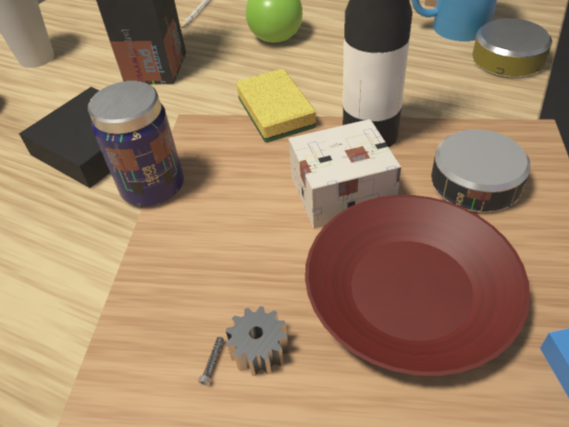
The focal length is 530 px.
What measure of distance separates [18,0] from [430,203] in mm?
542

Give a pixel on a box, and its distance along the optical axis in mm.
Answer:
(341, 169), 463 mm

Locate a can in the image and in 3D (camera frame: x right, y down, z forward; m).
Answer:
[512,48], at (0.260, -0.189, 0.607)

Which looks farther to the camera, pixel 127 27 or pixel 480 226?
pixel 127 27

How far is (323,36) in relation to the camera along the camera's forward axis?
719 millimetres

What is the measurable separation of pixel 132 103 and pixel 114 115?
0.021 m

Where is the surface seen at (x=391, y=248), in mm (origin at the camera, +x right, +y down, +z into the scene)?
(93, 30, 463)

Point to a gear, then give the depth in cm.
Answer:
(259,348), 38.5 cm

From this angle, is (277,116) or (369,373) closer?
(369,373)

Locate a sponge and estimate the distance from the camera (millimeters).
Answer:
(276, 105), 580 millimeters

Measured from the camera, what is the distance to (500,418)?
0.364 meters

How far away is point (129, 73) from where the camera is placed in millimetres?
656

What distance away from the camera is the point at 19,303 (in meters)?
0.455

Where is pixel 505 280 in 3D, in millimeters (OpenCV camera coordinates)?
(174, 53, 419)

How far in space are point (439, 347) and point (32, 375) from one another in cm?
30.8

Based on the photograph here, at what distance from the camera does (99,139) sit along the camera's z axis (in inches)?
18.26

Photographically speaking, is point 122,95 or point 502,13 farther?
point 502,13

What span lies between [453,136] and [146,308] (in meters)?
0.323

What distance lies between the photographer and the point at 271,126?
56.1cm

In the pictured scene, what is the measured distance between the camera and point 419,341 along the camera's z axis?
0.401 meters

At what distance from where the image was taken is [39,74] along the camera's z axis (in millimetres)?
700
